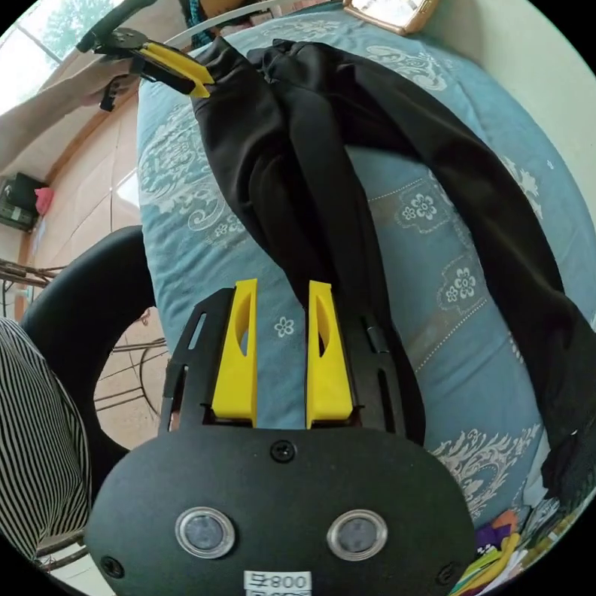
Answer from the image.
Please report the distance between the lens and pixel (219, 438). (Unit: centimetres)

4.6

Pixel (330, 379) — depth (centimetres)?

7.1

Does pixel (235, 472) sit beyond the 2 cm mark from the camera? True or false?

True

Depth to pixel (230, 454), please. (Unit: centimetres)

4.4

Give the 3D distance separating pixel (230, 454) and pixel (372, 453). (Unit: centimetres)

3.7

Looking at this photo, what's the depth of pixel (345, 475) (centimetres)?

4.1

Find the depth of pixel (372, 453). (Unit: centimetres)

4.6

